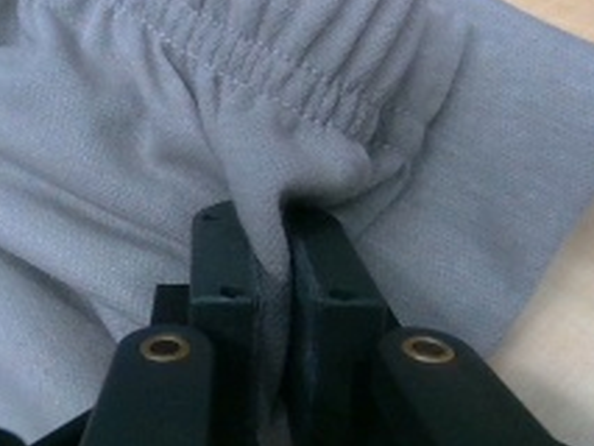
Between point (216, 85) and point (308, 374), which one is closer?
point (308, 374)

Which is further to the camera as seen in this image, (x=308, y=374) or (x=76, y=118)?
(x=76, y=118)

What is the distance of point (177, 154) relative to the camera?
101mm

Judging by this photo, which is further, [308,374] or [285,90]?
[285,90]

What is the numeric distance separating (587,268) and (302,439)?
0.206 ft

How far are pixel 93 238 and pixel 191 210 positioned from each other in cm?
1.8

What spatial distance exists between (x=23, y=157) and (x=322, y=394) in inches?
2.65

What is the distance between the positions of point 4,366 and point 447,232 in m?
0.076

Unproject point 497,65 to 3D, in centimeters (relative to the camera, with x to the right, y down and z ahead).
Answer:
(3.2, -2.6, 10.6)

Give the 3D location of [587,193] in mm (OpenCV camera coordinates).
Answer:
(43, -4, 100)

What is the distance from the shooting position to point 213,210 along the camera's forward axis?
0.321 ft

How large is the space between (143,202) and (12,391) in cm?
3.8

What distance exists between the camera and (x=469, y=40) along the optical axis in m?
0.107

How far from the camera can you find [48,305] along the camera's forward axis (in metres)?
0.100

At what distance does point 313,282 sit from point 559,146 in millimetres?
48

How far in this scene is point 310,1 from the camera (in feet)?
0.320

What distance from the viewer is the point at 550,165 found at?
101mm

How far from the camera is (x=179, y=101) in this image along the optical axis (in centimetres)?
10.2

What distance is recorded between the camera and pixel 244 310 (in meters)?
0.076

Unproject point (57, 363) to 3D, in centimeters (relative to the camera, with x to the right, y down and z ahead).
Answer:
(-3.9, 2.3, 9.4)

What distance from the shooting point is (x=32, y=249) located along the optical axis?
100 mm
